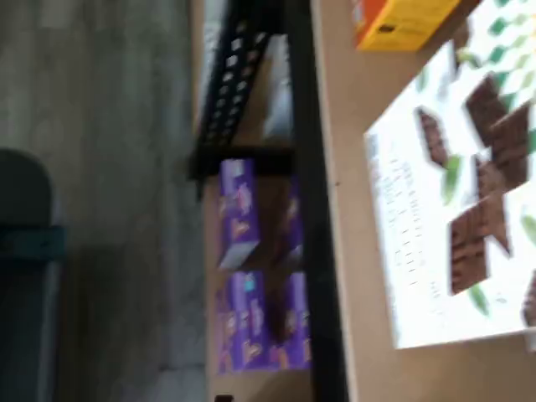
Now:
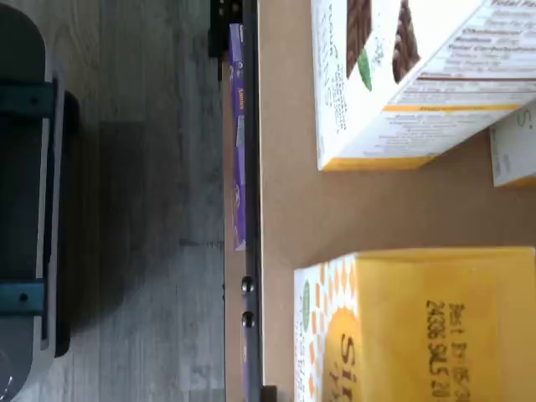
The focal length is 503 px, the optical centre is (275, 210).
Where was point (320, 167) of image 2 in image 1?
[397, 347]
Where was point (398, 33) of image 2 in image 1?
[530, 294]
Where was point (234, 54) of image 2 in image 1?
[227, 189]
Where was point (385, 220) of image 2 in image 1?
[455, 391]
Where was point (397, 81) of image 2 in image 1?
[529, 325]
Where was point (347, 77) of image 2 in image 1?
[453, 293]
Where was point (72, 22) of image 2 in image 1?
[54, 148]
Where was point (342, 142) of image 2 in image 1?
[441, 341]
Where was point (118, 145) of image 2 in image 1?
[97, 267]
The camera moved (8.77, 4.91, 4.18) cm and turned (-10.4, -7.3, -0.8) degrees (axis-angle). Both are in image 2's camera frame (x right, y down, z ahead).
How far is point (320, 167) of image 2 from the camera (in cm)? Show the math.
Same point in image 1: (397, 347)
Lens distortion: small
Without the rotation = (397, 347) rotated by (10.4, 7.3, 0.8) degrees = (461, 258)
Parallax in x = 461 - 320 = 141 px
Pixels from centre = 461 - 275 = 186 px
Depth = (focal length * move right - pixels from centre * move ahead) / parallax = (503 * 8.77 - 186 * 4.18) / 141 = (4411.31 - 777.48) / 141 = 3633.83 / 141 = 25.8 cm
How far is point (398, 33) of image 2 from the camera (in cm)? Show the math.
Same point in image 1: (530, 294)
Lens distortion: small
Without the rotation = (530, 294) rotated by (10.4, 7.3, 0.8) degrees = (611, 209)
Parallax in x = 611 - 398 = 213 px
Pixels from centre = 611 - 275 = 336 px
Depth = (focal length * move right - pixels from centre * move ahead) / parallax = (503 * 8.77 - 336 * 4.18) / 213 = (4411.31 - 1404.48) / 213 = 3006.83 / 213 = 14.1 cm
